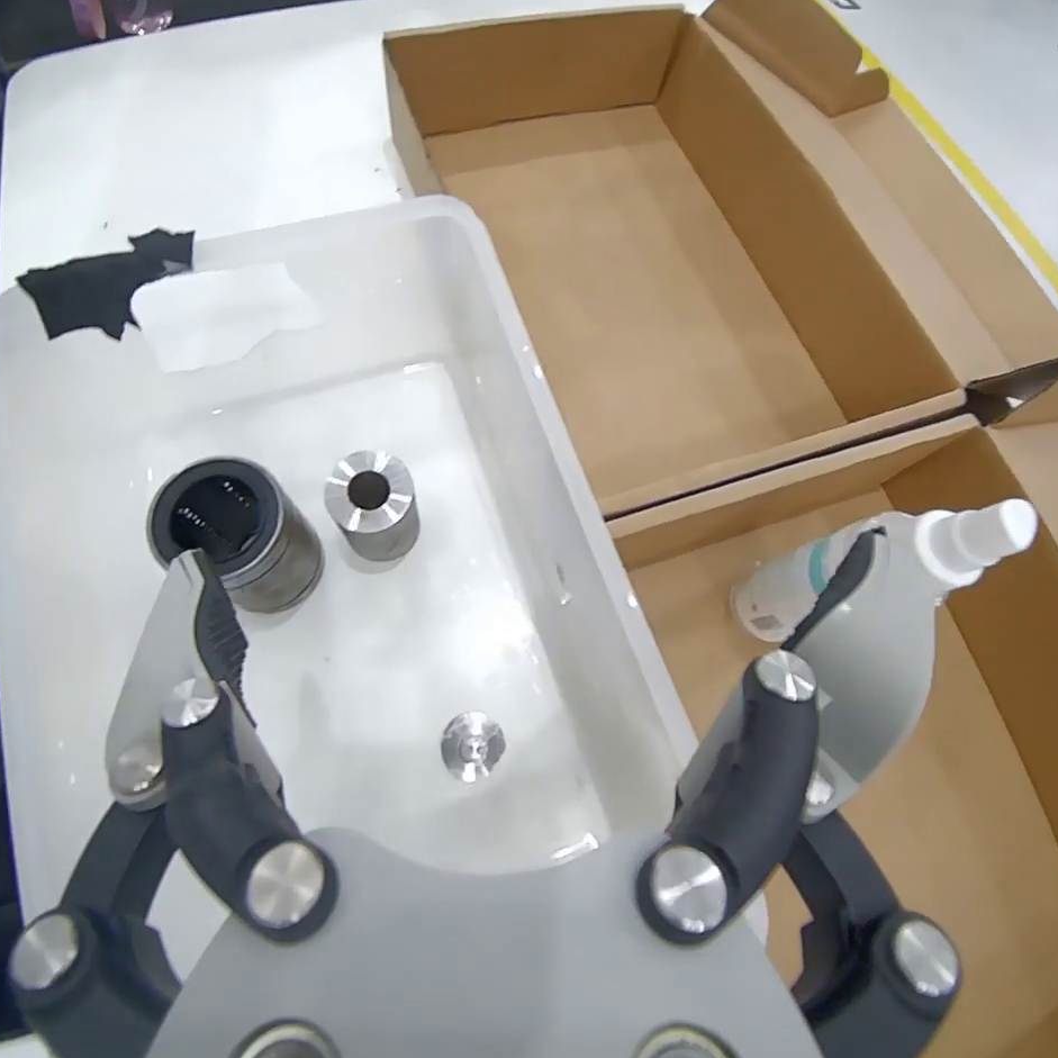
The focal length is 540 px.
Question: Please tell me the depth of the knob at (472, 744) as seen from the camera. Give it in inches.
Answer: I'd estimate 8.1 inches.

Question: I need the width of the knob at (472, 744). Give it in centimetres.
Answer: Best guess: 2.4 centimetres.

